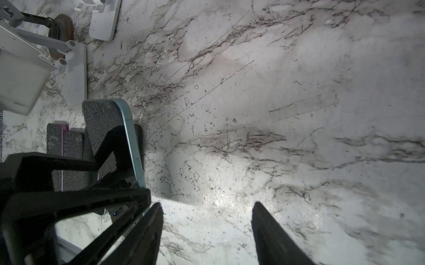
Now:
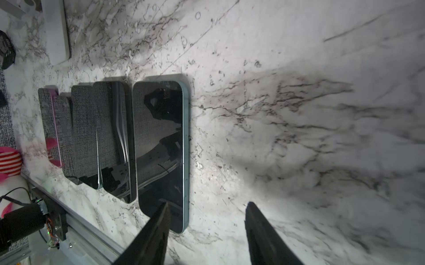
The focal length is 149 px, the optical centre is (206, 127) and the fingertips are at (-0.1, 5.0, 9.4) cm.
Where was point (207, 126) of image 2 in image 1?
[202, 159]
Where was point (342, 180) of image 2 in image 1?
[286, 193]
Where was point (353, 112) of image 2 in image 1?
[287, 151]
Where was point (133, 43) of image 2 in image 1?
[147, 97]
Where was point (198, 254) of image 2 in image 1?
[195, 264]
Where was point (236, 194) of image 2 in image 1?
[224, 208]
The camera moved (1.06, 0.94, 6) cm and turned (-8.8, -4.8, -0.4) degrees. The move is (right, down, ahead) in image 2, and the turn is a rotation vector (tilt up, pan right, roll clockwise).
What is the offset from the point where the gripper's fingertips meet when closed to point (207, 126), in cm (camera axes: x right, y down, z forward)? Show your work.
Same point in image 1: (202, 159)
Lens distortion: small, but non-square pixels can throw off triangulation
Depth: about 13.3 cm
Right of the camera = (x - centre x) * depth / focal length = (207 - 206) * 13.3 / 149 = 0.1 cm
Down from the camera = (y - centre y) * depth / focal length = (126 - 127) * 13.3 / 149 = -0.1 cm
From the fingertips = (right, down, depth) - fingertips = (0.1, -0.1, 13.3) - (-0.1, 5.0, 9.4) = (0.2, -5.1, 3.9) cm
Between the fingers? no
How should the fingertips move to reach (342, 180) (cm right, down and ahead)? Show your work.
Same point in image 1: (286, 193)
Lens distortion: small
Without the rotation = (286, 193) rotated by (8.8, 4.8, 0.4) degrees = (297, 170)
Disparity in x = 297 - 342 = -45 px
Pixels from centre = 297 - 206 = 91 px
Depth = (focal length * move right - pixels from centre * move ahead) / disparity = (149 * 1.06 - 91 * 6) / (-45) = (157.94 - 546) / (-45) = -388.06 / (-45) = 8.6 cm
Right of the camera: about 7.9 cm
Down from the camera: about 2.9 cm
From the fingertips = (right, down, depth) - fingertips = (7.9, 2.9, 8.6) - (-0.1, 5.0, 9.4) = (8.0, -2.1, -0.8) cm
Between the fingers? no
